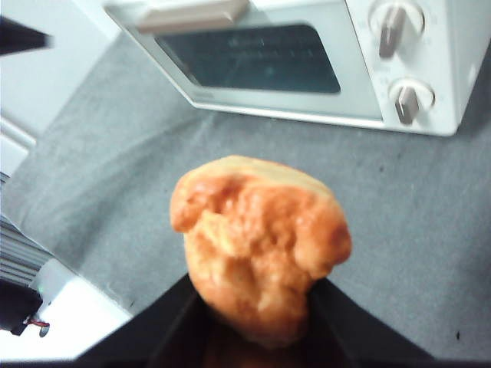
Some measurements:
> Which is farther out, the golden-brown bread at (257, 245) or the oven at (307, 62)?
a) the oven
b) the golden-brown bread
a
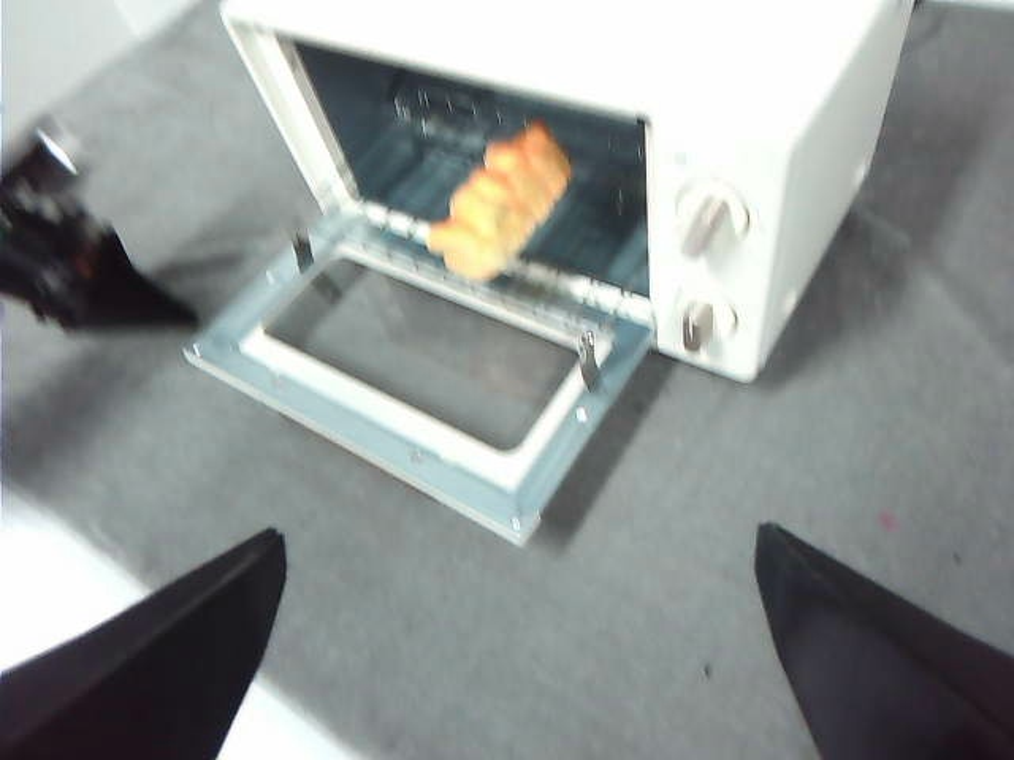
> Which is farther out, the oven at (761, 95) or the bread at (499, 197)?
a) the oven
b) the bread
b
